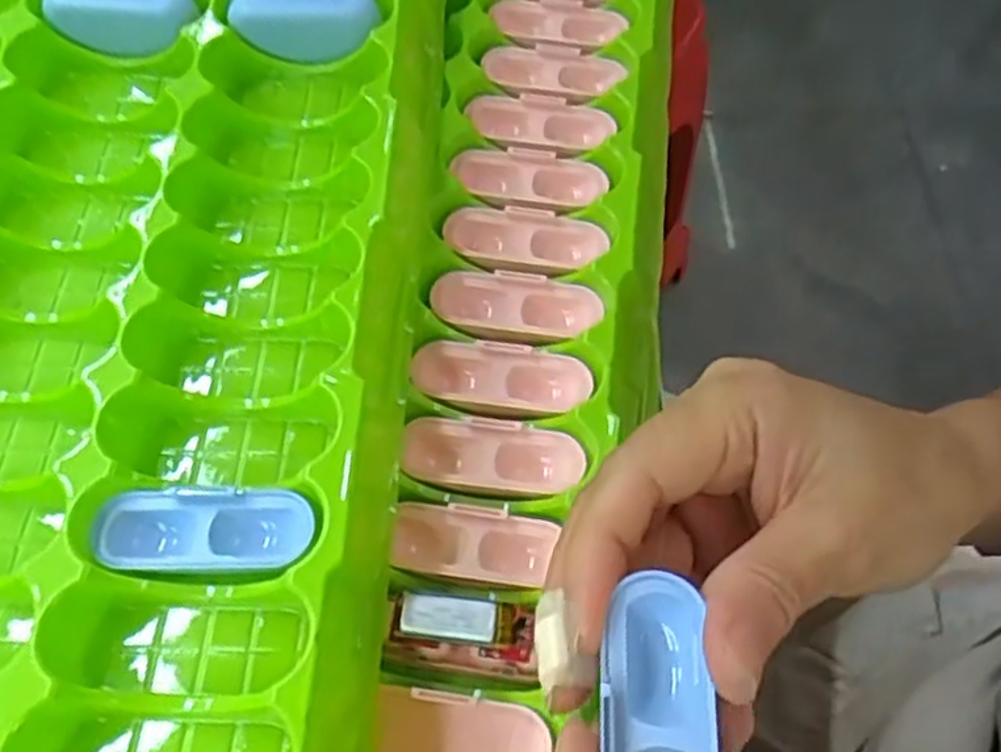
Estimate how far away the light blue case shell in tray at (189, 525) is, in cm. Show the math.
Endpoints: (91, 529), (316, 529)
Real span ≈ 6.8 cm
Apparent span = 316 - 91 = 225 px
Focal length ≈ 850 px
Distance from the camera = focal length * real span / apparent span = 850 * 6.8 / 225 = 25.7 cm
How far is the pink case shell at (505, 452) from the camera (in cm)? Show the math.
Endpoints: (402, 448), (586, 468)
Real span ≈ 6.5 cm
Apparent span = sqrt((586 - 402)^2 + (468 - 448)^2) = 185 px
Distance from the camera = focal length * real span / apparent span = 850 * 6.5 / 185 = 29.9 cm
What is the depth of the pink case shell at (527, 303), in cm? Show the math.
Endpoints: (430, 296), (603, 316)
Real span ≈ 6.7 cm
Apparent span = sqrt((603 - 430)^2 + (316 - 296)^2) = 174 px
Distance from the camera = focal length * real span / apparent span = 850 * 6.7 / 174 = 32.7 cm
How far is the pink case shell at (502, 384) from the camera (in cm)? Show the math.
Endpoints: (410, 369), (594, 389)
Real span ≈ 6.8 cm
Apparent span = sqrt((594 - 410)^2 + (389 - 369)^2) = 185 px
Distance from the camera = focal length * real span / apparent span = 850 * 6.8 / 185 = 31.2 cm
